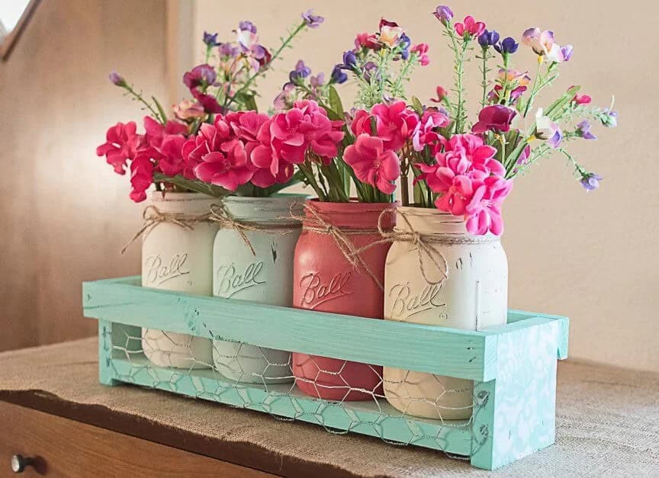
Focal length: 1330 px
If you measured the mint green painted mason jar near <255, 279> with a tape, what would you get along its longest side?
0.171 m
Estimate depth: the mint green painted mason jar near <255, 279>.
1.219 m
What's the straight distance from the red painted mason jar near <339, 291> over to the white painted mason jar near <441, 303>?
0.103 m
Any idea how wide the white painted mason jar near <441, 303> is?
0.102 m
longest dimension the white painted mason jar near <441, 303>
0.168 m
What is the longest measurement of the red painted mason jar near <339, 291>?
0.172 m
Now find how far the wooden plank near <297, 329> is from the mint green painted mason jar near <255, 279>.
0.090 m
